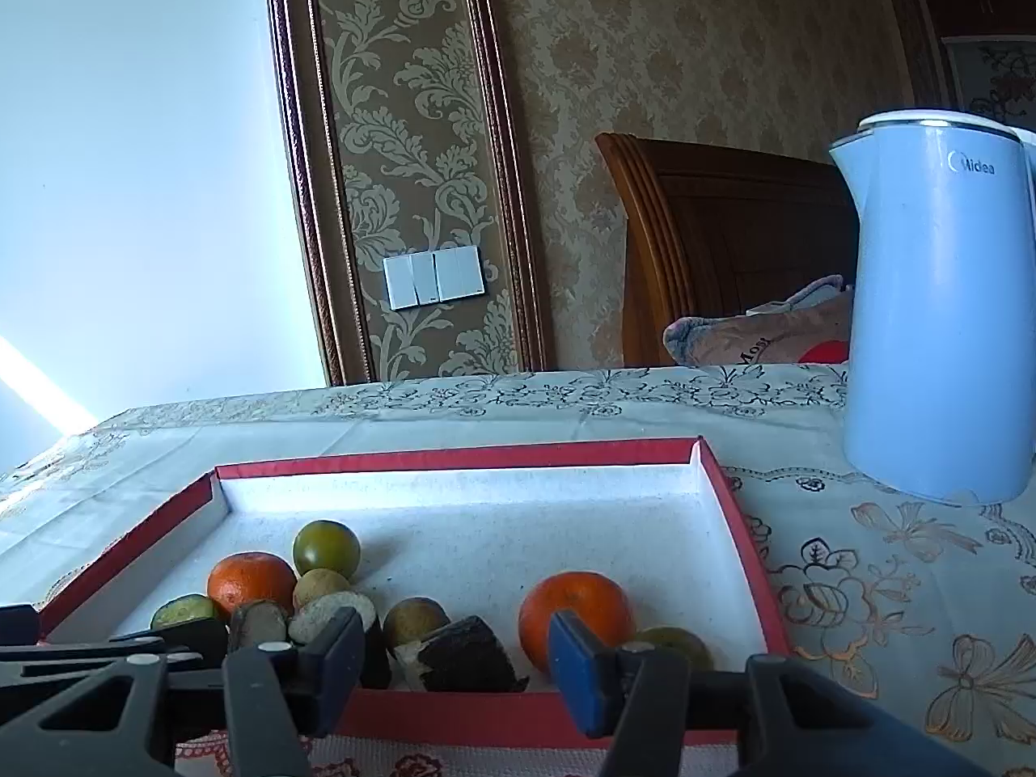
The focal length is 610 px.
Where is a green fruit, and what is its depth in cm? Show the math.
Position in the image: (322, 542)
Edges: (294, 545), (360, 551)
Size in pixels = sqrt((360 - 294)**2 + (551 - 545)**2) = 66 px
True size ~ 3.3 cm
Depth = focal length * true size / size in pixels = 610 * 3.3 / 66 = 30.5 cm
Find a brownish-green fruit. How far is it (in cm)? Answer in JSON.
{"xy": [416, 616], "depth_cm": 22.2}
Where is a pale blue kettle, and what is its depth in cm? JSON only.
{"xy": [951, 371], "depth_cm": 25.5}
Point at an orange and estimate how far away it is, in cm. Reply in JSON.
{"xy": [246, 576], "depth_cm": 25.8}
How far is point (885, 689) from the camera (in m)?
0.170
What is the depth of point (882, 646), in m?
0.189
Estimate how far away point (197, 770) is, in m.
0.172
